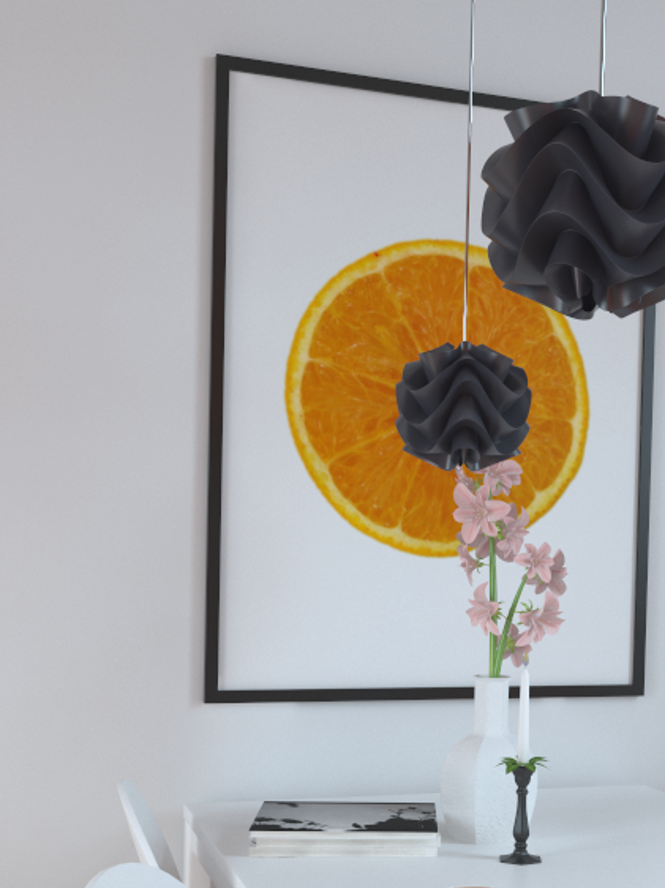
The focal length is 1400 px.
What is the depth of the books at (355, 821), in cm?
201.8
